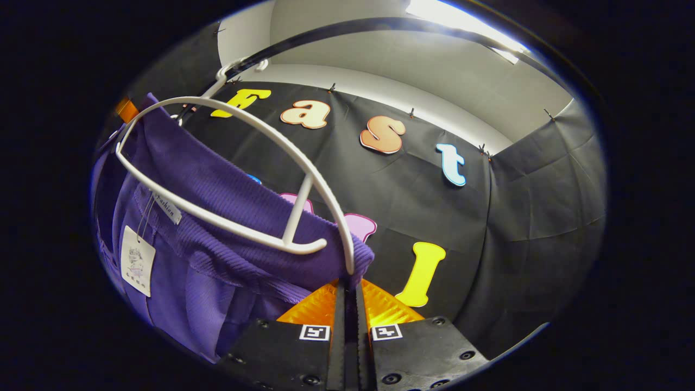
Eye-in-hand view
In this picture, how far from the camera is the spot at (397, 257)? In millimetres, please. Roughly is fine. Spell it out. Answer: five hundred seventy-two millimetres
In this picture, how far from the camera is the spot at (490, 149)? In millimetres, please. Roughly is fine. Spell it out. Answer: one thousand three hundred eleven millimetres
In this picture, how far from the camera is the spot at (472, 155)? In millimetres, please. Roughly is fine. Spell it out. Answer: eight hundred fifty-four millimetres
